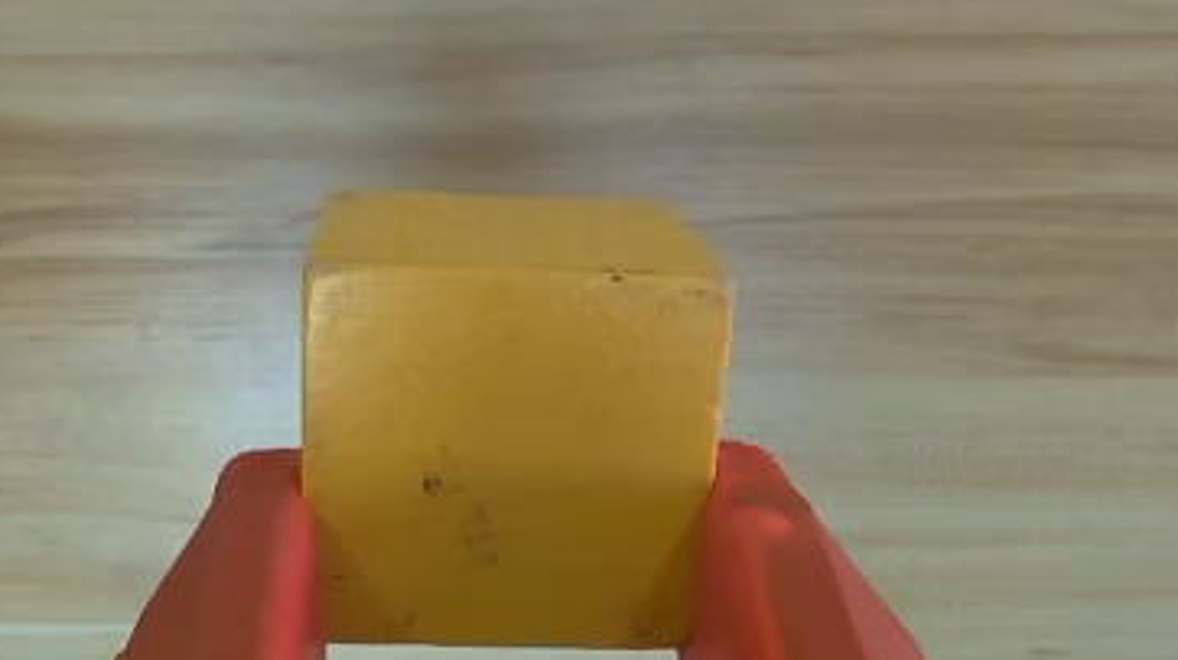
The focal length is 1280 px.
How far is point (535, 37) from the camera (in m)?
0.284
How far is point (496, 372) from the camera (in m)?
0.122
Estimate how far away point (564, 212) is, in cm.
14.2
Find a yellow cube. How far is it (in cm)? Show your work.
Location: (515, 359)
Edge pixels: (305, 414), (718, 427)
Apparent size = √((718 − 305)² + (427 − 414)²) = 413 px
Actual size ≈ 4.0 cm
Distance from the camera = focal length × actual size / apparent size = 1280 × 4.0 / 413 = 12.4 cm
